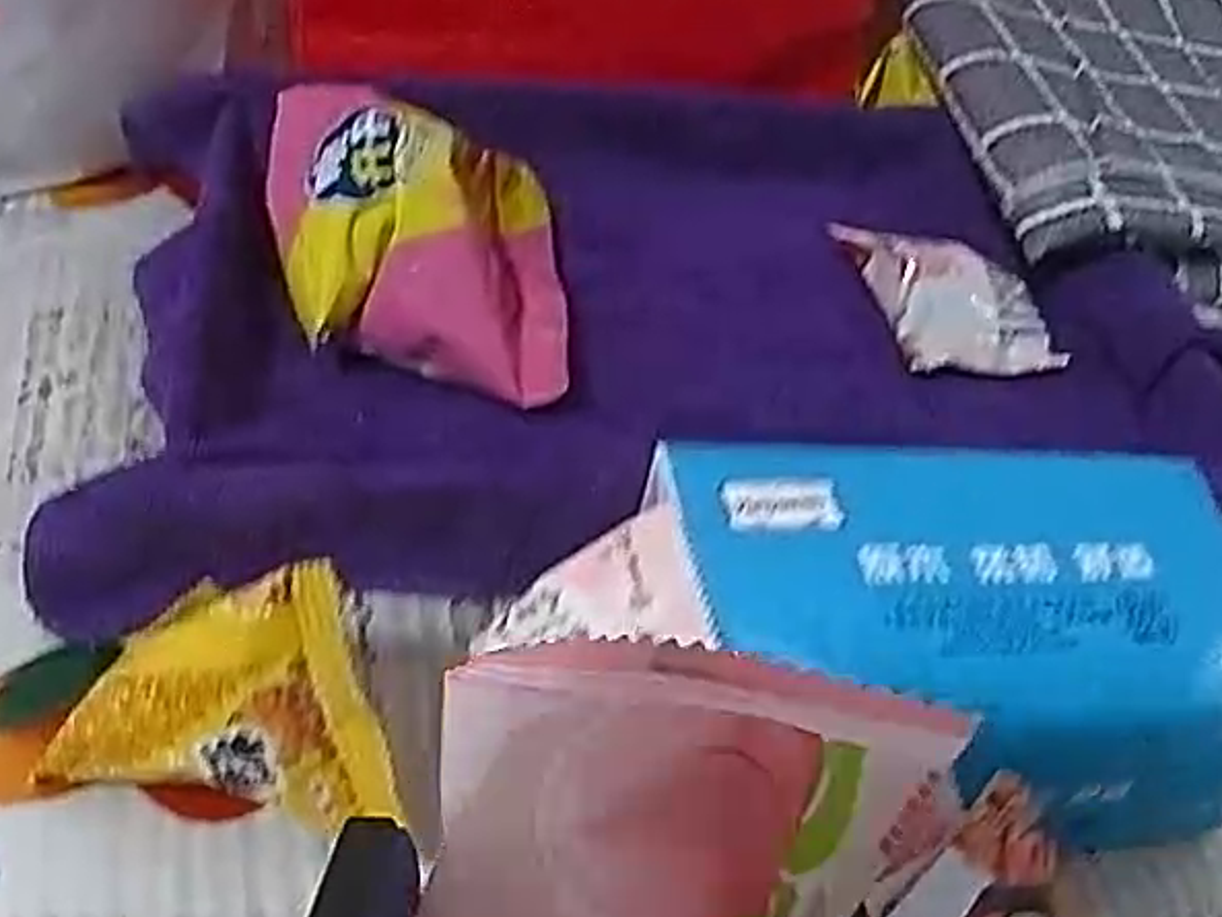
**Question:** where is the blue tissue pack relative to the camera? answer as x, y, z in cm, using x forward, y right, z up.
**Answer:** (26.2, 8.7, -2.1)

